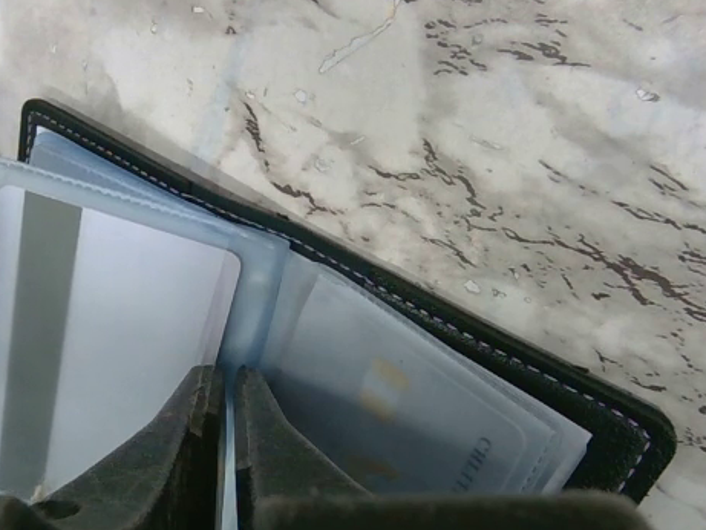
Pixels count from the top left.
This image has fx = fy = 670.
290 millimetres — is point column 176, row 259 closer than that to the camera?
Yes.
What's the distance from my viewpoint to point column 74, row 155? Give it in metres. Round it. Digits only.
0.16
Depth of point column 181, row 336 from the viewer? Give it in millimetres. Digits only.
141
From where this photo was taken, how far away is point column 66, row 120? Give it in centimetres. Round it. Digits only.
16
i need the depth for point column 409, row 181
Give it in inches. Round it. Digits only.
5
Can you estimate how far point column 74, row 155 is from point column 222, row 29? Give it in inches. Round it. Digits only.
2
